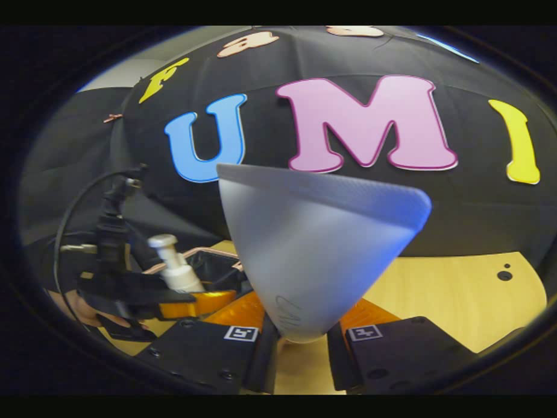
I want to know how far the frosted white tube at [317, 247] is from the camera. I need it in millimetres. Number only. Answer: 48
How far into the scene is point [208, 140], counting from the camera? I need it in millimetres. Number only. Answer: 479
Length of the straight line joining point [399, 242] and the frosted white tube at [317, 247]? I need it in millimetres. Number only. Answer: 24
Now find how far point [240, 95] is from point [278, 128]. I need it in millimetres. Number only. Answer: 171
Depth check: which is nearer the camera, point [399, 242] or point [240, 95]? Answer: point [399, 242]
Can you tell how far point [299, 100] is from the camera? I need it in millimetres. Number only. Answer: 336
